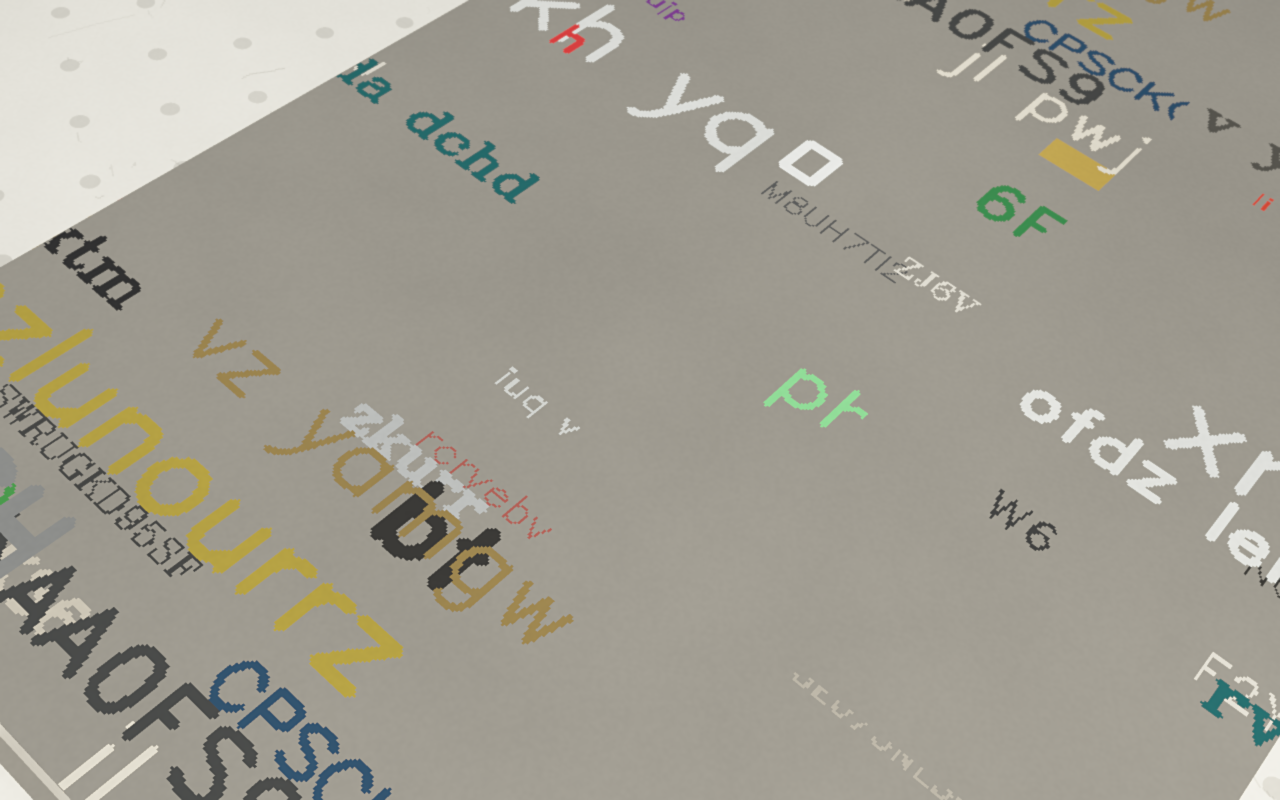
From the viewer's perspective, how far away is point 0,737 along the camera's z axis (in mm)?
182

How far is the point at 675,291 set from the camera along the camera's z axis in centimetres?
20.4

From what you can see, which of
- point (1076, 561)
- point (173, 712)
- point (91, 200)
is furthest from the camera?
point (91, 200)

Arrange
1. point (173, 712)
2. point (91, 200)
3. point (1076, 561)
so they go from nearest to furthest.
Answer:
point (173, 712)
point (1076, 561)
point (91, 200)

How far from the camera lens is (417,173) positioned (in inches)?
8.37

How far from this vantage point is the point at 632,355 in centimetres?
19.6

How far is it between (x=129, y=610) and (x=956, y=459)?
10.4cm

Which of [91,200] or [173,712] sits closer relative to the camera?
[173,712]

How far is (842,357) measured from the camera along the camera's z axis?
0.655 ft

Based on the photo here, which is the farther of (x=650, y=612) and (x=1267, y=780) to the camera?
(x=1267, y=780)

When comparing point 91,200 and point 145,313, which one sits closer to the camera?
point 145,313

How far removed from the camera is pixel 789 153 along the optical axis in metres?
0.224

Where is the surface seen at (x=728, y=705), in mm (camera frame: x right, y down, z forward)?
(10, 35, 166)

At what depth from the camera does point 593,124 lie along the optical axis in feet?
0.732

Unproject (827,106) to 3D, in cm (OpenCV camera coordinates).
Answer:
(3.0, -4.7, 23.2)

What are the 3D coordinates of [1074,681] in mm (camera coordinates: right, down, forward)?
(51, 33, 172)

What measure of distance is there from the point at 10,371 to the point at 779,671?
0.336 ft

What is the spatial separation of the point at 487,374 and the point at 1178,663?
0.305 feet

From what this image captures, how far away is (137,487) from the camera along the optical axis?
0.574 ft

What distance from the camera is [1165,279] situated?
0.707 ft

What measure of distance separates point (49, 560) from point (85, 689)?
18 mm

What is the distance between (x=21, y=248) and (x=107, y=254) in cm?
4.5

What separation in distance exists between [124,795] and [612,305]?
3.48 inches
